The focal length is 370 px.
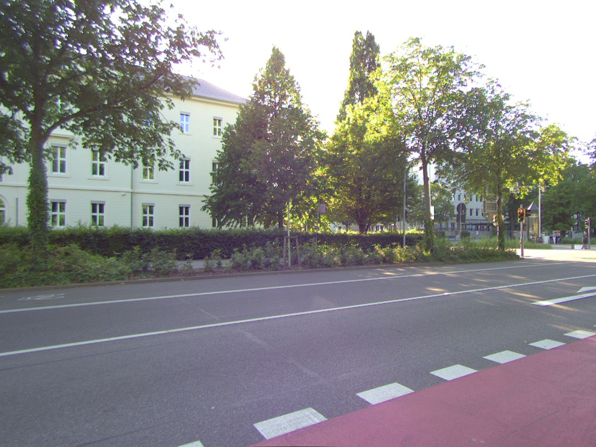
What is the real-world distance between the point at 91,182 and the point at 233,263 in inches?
813

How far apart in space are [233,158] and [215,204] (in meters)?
3.32

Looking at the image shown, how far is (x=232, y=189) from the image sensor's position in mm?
22705

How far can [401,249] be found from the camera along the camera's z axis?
19388 mm

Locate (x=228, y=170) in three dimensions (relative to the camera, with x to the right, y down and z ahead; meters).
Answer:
(-4.39, -3.23, 23.10)

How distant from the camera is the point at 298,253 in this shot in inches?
648

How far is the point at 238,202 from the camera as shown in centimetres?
2236

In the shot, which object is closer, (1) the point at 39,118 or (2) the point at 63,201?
(1) the point at 39,118

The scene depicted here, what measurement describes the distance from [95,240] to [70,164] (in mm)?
15629

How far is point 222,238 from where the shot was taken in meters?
19.2

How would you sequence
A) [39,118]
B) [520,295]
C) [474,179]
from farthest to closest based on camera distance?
[474,179] → [39,118] → [520,295]

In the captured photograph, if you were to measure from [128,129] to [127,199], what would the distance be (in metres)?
21.8

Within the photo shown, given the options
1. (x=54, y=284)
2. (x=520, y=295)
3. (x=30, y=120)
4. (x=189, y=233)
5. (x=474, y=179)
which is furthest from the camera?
(x=474, y=179)

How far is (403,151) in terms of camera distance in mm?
21045

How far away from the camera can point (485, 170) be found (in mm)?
23382

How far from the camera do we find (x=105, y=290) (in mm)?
9147

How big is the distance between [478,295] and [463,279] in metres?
2.99

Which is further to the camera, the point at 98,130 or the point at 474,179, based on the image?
the point at 474,179

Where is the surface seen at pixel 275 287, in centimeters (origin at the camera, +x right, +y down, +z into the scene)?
(-58, 159, 957)

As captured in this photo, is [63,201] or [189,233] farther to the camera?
[63,201]

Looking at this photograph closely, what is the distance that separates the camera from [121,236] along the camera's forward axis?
1666cm

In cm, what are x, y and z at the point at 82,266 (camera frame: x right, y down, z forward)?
(-644, 123, 1095)

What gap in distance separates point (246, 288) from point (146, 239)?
9920mm
